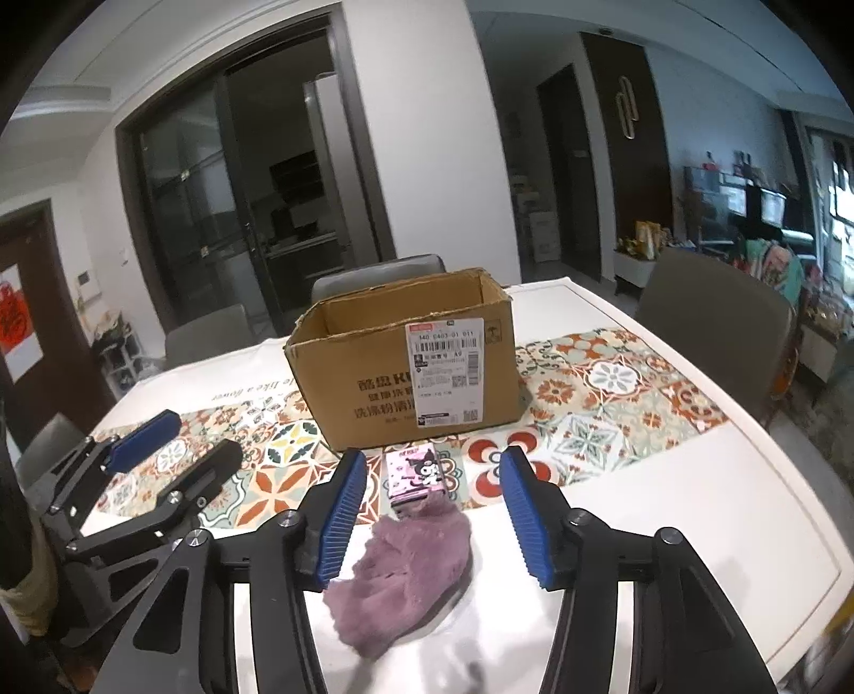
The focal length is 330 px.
Q: For my lab report, what is the width of the label seen at (446, 350), in mm?
A: 72 millimetres.
Q: How far does the camera sit from the label seen at (446, 350), in mm?
A: 315 millimetres.
Q: Length of the straight line joining the label seen at (446, 350) and the purple fluffy towel seen at (416, 557), in mm?
A: 188 millimetres.
Q: What's the camera's distance to the cardboard box seen at (354, 350), in mm?
A: 309 millimetres.
